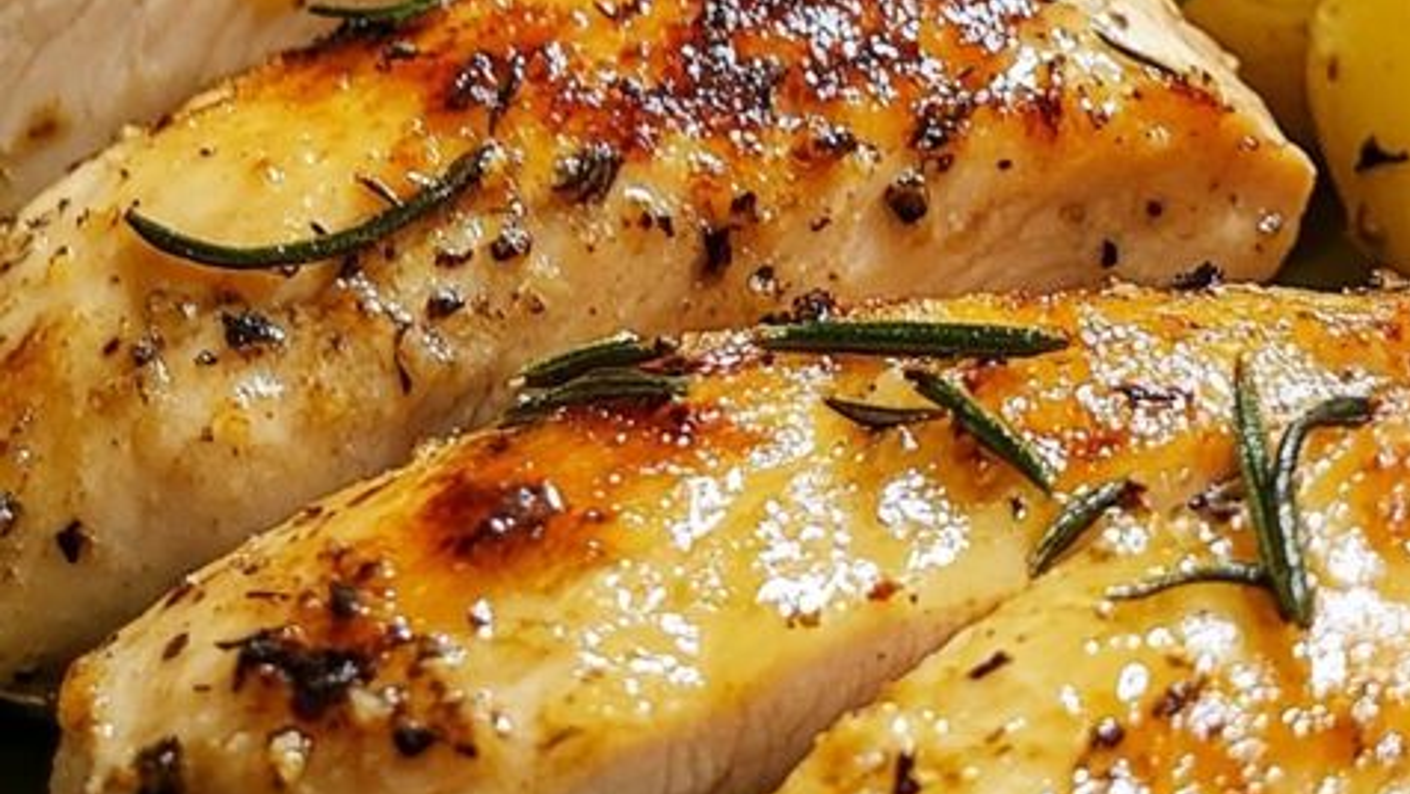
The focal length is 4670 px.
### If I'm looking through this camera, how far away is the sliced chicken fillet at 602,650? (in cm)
33.1 cm

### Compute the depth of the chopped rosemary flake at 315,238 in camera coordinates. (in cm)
36.3 cm

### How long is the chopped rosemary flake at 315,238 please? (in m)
0.028 m

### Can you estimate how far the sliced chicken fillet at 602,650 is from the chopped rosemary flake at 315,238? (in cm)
5.0 cm

